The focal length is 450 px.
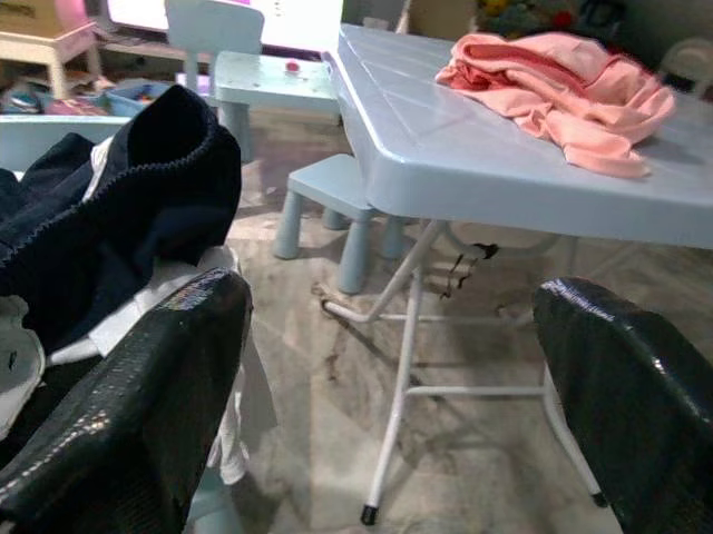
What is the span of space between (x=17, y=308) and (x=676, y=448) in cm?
31.5

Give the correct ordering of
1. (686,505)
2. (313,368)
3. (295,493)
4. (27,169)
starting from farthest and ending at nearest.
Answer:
(313,368), (295,493), (27,169), (686,505)

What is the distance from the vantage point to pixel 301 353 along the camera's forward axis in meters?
1.11

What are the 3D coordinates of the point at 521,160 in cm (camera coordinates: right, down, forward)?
(12.5, -7.6, 33.7)

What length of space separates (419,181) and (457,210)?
35 millimetres

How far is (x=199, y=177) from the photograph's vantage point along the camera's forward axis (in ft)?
1.00

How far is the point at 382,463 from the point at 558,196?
686 millimetres

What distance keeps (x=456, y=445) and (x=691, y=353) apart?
3.296ft

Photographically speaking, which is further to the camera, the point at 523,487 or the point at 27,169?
the point at 523,487

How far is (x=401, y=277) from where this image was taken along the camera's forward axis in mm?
856

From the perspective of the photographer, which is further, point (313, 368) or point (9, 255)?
point (313, 368)

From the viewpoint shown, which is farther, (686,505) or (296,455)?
(296,455)

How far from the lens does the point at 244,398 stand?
0.37 meters

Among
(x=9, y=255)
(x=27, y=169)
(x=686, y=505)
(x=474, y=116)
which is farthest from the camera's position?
(x=27, y=169)

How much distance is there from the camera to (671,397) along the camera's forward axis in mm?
61

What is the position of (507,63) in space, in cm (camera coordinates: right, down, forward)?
(16.7, -21.9, 49.5)

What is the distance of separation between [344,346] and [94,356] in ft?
2.90

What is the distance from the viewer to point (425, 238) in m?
0.78

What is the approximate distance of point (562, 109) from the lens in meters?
0.46

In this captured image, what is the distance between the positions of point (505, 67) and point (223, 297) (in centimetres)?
50.1

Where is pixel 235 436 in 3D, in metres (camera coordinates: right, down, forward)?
(-0.100, 0.145, 0.366)

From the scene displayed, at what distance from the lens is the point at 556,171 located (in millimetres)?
332

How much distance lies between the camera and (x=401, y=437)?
971mm
